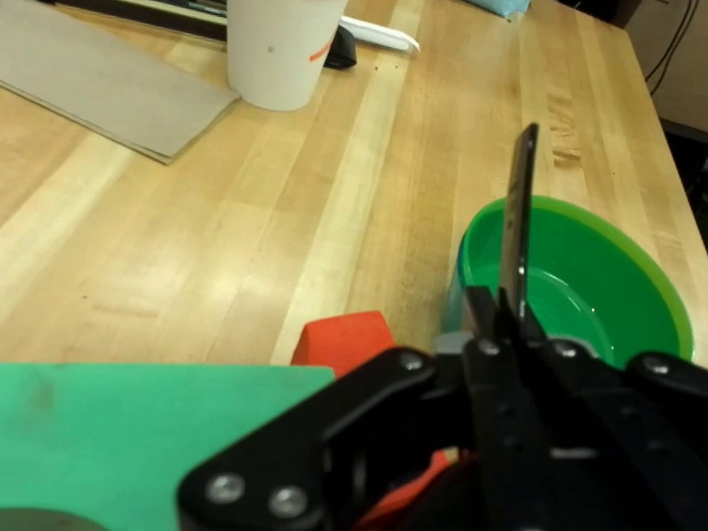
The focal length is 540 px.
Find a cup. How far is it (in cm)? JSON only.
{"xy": [282, 30], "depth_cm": 31.9}
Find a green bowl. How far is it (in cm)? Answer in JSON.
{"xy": [603, 299], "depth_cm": 30.5}
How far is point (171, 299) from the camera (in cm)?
25.9
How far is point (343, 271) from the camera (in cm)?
30.2
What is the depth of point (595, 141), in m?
0.483
